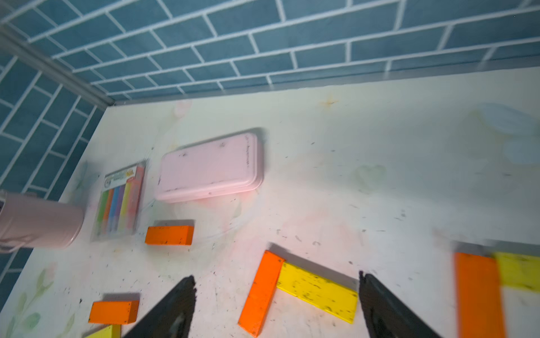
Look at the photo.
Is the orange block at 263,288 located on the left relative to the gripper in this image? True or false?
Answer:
true
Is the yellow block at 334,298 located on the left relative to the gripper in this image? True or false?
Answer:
false
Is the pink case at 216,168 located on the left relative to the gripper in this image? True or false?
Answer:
true
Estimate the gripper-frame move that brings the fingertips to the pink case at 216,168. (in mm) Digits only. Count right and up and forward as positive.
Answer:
-94, -41, 219
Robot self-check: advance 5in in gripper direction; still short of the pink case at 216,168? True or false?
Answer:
true
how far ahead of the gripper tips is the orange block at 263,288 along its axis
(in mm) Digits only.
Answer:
94
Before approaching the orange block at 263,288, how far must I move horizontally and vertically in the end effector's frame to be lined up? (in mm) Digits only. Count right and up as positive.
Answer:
-13, -139
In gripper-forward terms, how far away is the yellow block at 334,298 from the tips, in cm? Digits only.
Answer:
7.1
